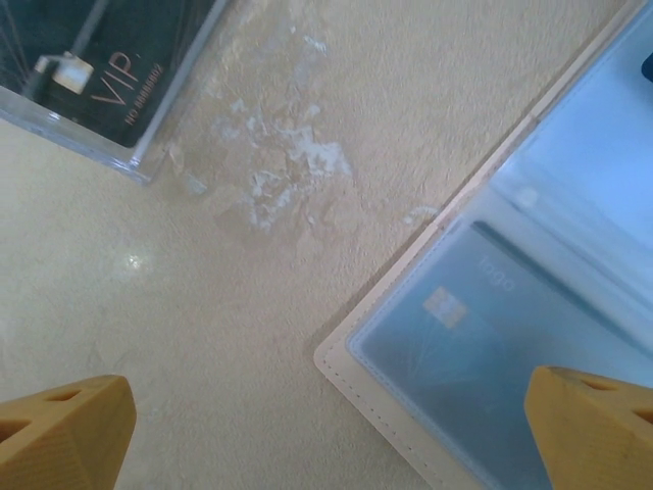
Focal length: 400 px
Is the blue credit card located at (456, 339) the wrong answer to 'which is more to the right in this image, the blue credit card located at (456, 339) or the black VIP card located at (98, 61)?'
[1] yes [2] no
2
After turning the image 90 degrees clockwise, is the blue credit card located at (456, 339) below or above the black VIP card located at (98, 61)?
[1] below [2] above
1
